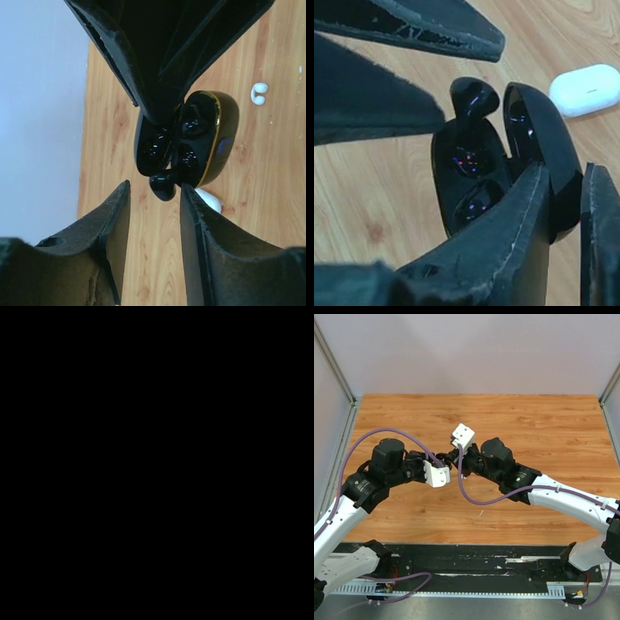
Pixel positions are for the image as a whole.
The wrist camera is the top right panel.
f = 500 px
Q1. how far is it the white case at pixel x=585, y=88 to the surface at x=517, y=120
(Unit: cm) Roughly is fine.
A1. 27

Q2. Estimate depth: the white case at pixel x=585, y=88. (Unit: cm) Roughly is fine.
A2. 41

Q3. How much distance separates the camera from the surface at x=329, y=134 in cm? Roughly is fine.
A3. 14

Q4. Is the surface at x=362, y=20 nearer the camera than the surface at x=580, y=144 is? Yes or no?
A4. yes

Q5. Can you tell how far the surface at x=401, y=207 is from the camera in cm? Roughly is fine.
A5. 41

